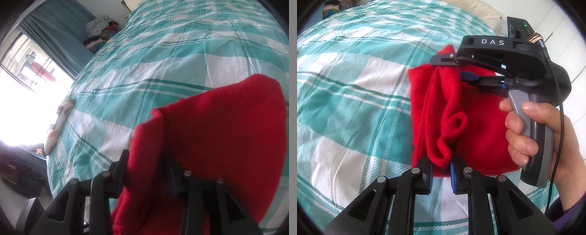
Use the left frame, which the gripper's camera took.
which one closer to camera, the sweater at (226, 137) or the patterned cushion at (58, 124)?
The sweater.
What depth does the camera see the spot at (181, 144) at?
11.5 centimeters.
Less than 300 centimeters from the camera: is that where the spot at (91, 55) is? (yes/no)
Yes.
